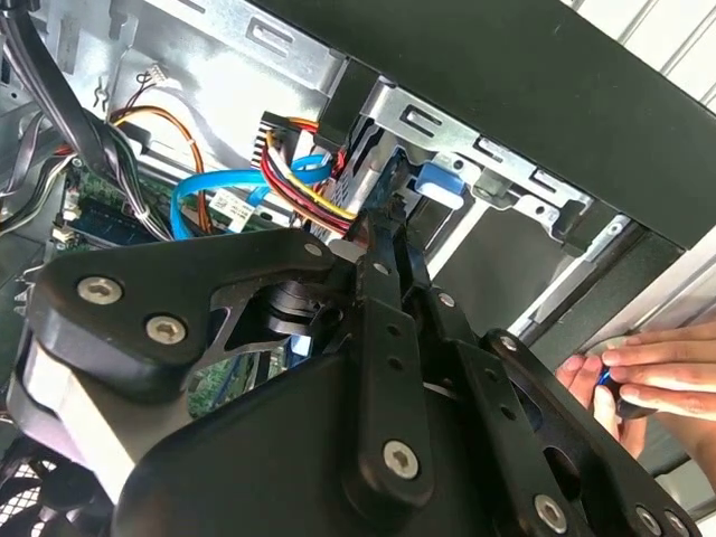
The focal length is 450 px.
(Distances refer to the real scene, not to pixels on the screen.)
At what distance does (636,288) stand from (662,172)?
44 millimetres

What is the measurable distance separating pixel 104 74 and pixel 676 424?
0.786m

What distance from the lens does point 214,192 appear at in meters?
0.273

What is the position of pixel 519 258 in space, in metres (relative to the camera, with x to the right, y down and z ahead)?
(0.078, -0.004, 0.212)

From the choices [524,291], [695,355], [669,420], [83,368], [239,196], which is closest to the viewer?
[83,368]

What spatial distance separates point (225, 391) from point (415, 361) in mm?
363

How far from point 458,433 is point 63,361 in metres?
0.067

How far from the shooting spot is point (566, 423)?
97 millimetres

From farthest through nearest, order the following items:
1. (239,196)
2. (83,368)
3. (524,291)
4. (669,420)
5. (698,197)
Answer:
(669,420) > (239,196) > (524,291) > (698,197) > (83,368)

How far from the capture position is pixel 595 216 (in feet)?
0.485

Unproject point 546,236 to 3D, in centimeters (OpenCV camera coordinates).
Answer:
(8.5, -1.3, 19.6)

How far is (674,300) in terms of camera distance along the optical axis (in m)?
0.392

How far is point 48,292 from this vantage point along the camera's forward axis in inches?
2.53

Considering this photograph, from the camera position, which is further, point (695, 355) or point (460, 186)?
point (695, 355)

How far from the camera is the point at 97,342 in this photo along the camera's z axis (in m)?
0.063

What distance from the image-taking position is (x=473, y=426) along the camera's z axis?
3.19 inches

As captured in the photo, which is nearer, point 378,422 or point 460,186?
point 378,422

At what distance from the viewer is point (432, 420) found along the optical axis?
8.3 cm

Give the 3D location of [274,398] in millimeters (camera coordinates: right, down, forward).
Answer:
(-13, 21, 71)

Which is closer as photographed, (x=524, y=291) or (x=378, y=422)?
(x=378, y=422)

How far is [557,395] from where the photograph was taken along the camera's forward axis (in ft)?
0.342

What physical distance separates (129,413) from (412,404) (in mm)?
43

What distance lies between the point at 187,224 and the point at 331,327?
0.177 metres
